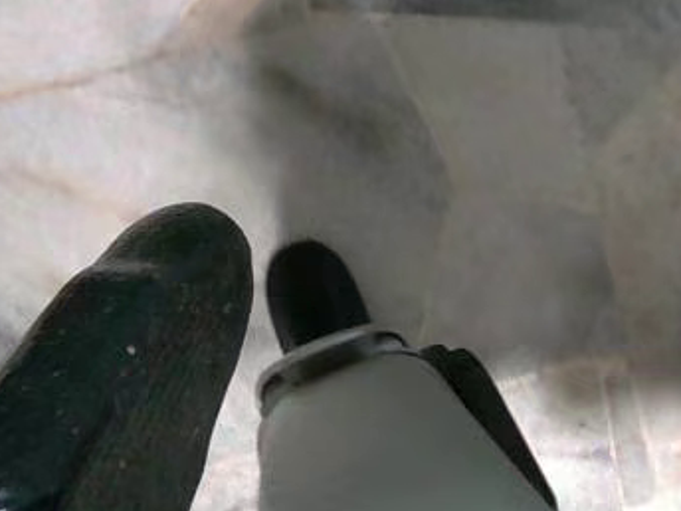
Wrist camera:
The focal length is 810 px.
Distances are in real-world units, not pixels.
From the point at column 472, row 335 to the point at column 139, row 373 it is 58.7 cm.
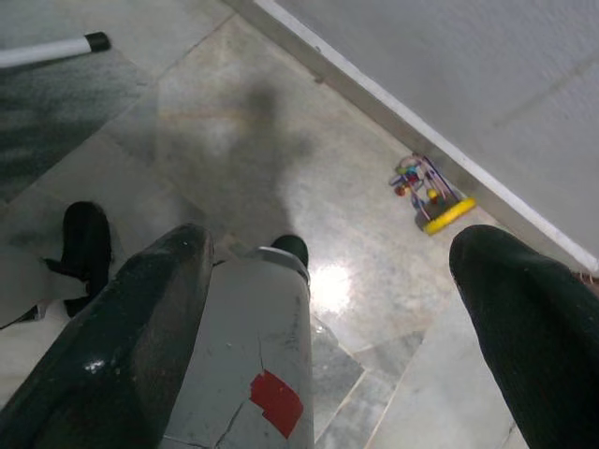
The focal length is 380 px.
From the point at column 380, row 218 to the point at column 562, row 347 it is 57.8 cm.
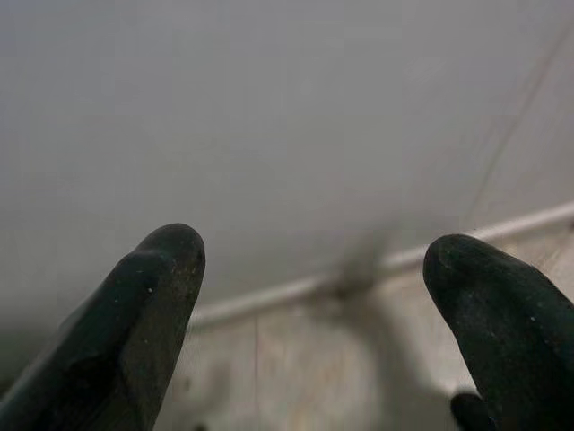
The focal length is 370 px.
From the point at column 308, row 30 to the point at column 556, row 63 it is 26.9 cm.
